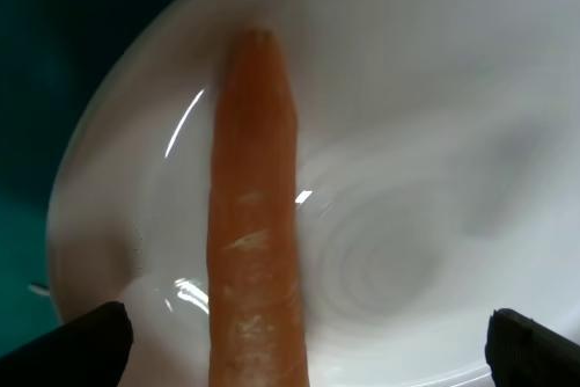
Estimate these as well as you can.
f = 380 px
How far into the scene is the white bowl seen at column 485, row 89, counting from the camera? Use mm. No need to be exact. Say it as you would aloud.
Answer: Eighty-eight millimetres.
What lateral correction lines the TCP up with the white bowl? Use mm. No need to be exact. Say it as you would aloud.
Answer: Right forty-two millimetres.
